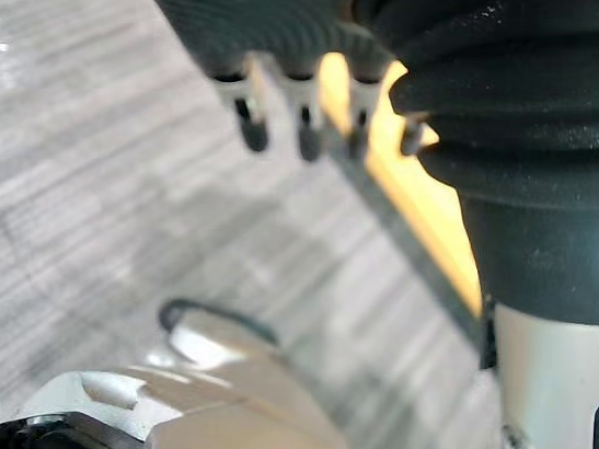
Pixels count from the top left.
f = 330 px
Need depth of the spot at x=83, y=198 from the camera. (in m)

~0.521 m

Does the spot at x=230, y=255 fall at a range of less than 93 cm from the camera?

yes

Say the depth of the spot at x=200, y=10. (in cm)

~8.4 cm

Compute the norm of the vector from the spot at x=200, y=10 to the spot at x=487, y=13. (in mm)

~67 mm

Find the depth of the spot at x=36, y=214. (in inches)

~19.7 in

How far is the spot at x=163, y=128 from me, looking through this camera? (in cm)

~57.4 cm

